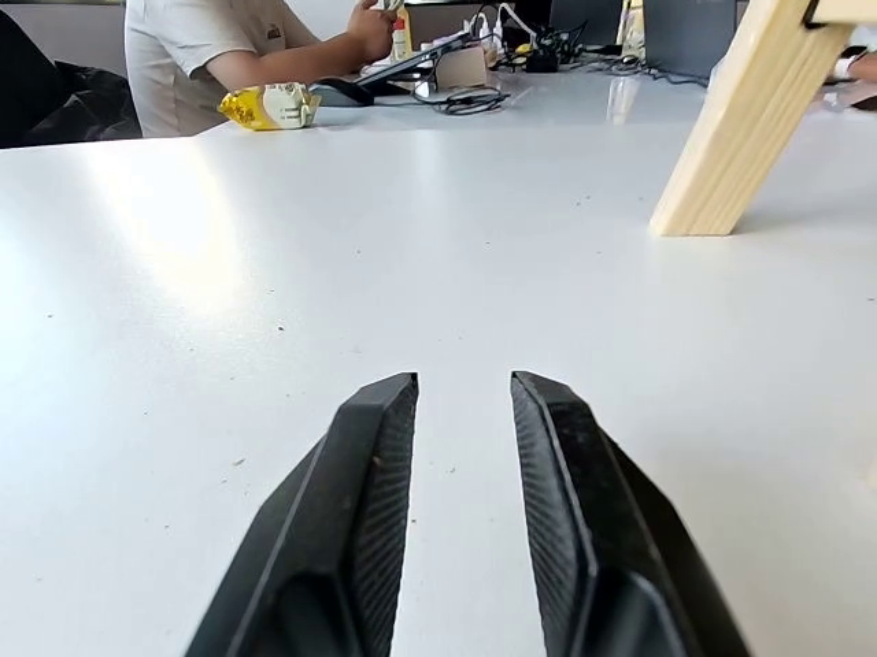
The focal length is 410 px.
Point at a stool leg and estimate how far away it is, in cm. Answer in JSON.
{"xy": [726, 123], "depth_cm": 17.6}
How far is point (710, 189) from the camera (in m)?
0.200
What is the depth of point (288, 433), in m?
0.129
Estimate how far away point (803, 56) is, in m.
0.155
